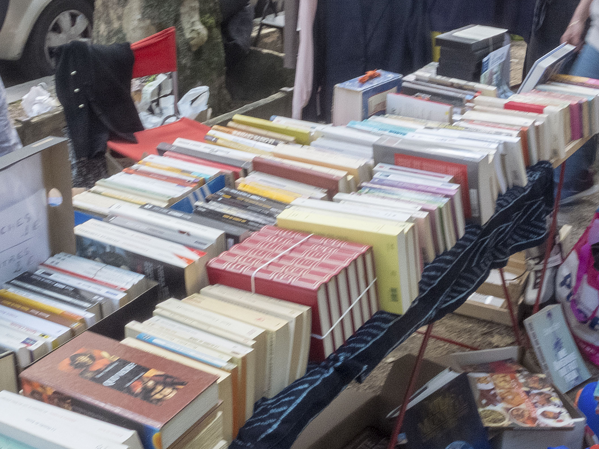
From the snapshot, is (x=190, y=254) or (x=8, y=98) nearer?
(x=190, y=254)

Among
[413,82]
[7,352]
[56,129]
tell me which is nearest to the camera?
[7,352]

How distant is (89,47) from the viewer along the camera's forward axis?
3684 millimetres

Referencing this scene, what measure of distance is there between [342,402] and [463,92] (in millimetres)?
1183

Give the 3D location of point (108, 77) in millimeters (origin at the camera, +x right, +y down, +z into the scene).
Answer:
(-825, -636, 3737)

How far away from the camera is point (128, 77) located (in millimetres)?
3835

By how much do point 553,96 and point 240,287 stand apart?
1.80 meters

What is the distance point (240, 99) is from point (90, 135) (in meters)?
2.29

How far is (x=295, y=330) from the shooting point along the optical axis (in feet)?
5.67

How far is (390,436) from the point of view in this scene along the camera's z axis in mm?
2694

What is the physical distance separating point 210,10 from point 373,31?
1136 millimetres

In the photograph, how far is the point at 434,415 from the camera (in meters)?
2.53

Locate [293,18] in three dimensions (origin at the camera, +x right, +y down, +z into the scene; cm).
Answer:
(-3, -111, 468)

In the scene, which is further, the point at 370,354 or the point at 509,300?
the point at 509,300

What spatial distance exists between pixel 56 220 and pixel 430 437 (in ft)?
4.06

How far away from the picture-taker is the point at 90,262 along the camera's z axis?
192 centimetres

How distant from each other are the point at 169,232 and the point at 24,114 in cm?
298

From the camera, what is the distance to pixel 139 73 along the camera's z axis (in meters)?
4.00

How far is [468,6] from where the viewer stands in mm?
4528

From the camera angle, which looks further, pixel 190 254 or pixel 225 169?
pixel 225 169

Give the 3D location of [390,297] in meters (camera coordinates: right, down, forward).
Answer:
(0.21, 0.17, 2.02)

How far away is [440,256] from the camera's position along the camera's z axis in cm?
226

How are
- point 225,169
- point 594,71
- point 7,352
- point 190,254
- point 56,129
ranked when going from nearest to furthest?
point 7,352, point 190,254, point 225,169, point 594,71, point 56,129
